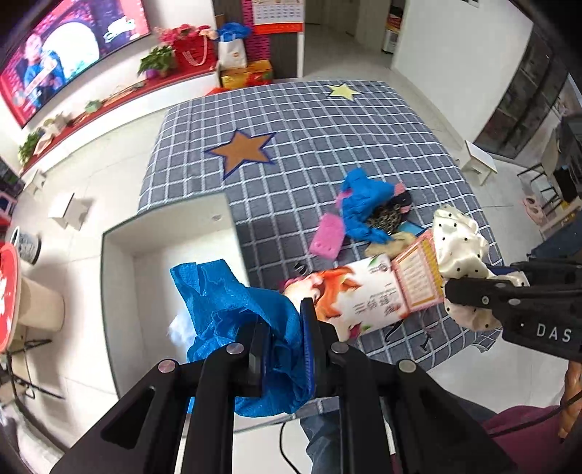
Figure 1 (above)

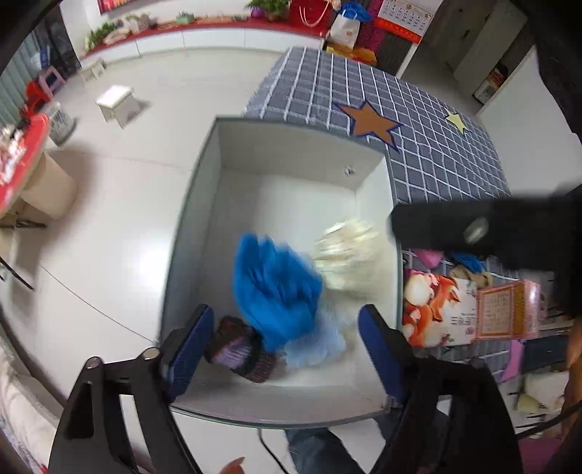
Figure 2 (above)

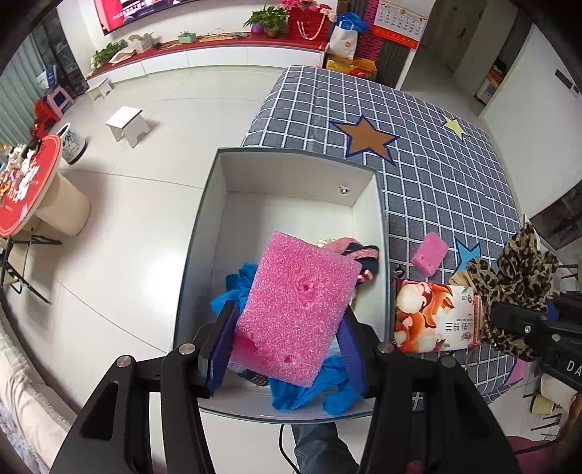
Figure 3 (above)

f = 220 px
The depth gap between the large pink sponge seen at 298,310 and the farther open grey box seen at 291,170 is seventeen centimetres.
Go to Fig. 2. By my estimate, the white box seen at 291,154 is twenty-five centimetres from the camera.
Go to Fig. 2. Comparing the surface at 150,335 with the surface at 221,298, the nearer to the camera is the surface at 221,298.
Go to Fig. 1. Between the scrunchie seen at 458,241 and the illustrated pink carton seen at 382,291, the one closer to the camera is the scrunchie.
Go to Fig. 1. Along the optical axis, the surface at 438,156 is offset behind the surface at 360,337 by thirteen centimetres.
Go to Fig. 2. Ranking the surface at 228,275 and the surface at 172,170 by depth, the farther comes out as the surface at 172,170.
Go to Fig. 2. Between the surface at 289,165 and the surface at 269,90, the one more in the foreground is the surface at 289,165.
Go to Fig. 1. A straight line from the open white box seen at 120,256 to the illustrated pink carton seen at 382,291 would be thirty-seven centimetres long.
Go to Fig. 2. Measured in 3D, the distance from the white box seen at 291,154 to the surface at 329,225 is ten centimetres.
